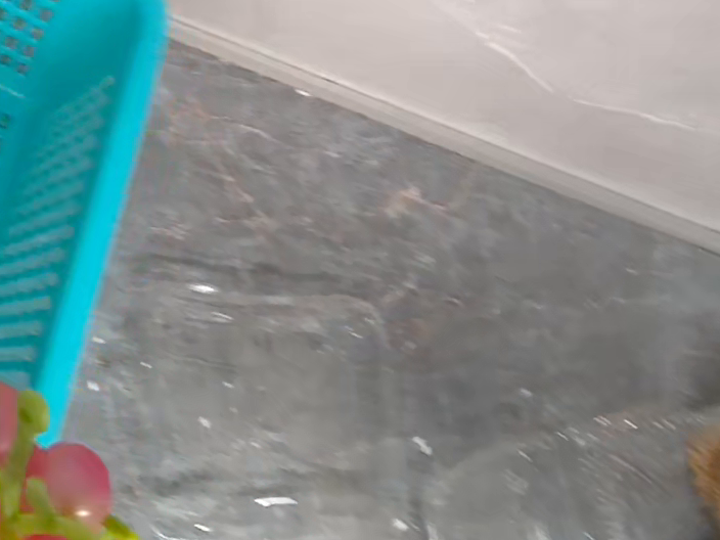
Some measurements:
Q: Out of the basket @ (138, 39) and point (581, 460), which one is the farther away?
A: Point (581, 460)
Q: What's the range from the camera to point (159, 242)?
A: About 40.2 cm
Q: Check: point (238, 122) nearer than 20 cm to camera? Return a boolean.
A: False
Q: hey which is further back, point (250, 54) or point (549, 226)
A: Point (549, 226)
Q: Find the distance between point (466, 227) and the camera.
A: About 57.2 cm
